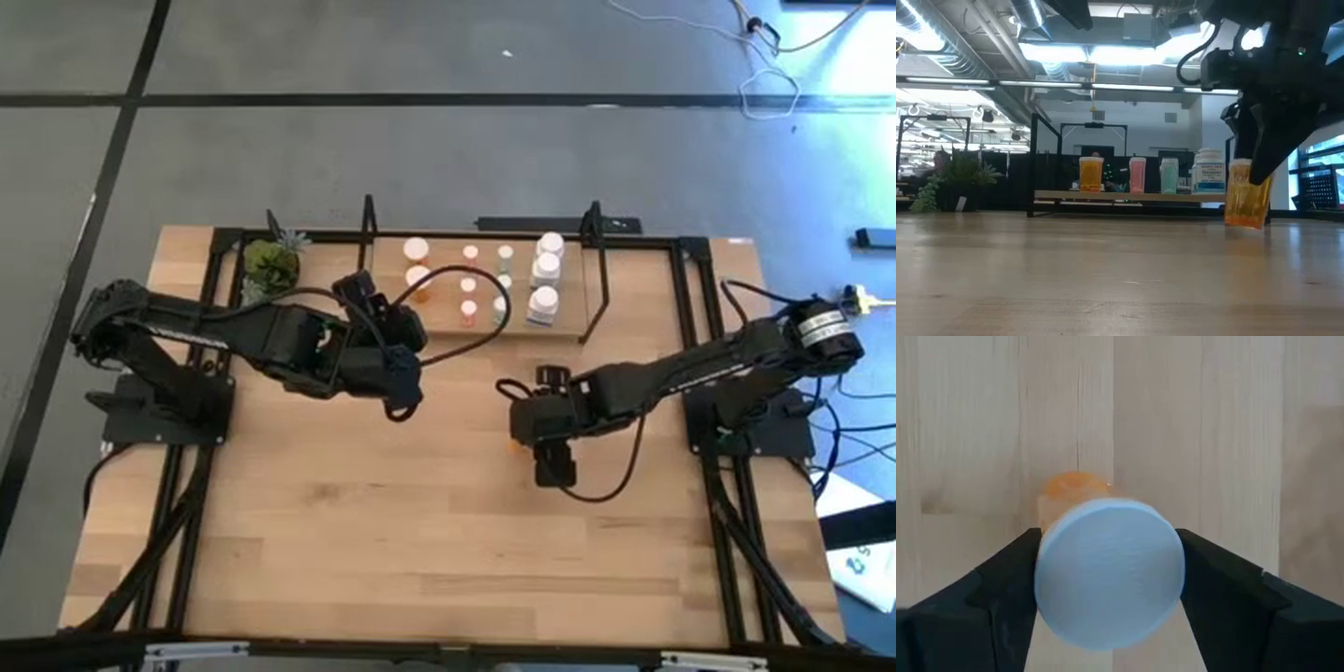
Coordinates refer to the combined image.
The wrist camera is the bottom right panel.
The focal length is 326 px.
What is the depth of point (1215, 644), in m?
0.082
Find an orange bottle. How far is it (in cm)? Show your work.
Pixel: (1104, 566)
Endpoints: (1038, 558), (1183, 566)
Apparent size = sqrt((1183 - 1038)**2 + (566 - 558)**2) = 145 px
Actual size ~ 4.0 cm
Distance = focal length * actual size / apparent size = 326 * 4.0 / 145 = 9.0 cm
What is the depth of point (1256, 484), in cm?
17.4
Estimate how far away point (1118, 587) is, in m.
0.089
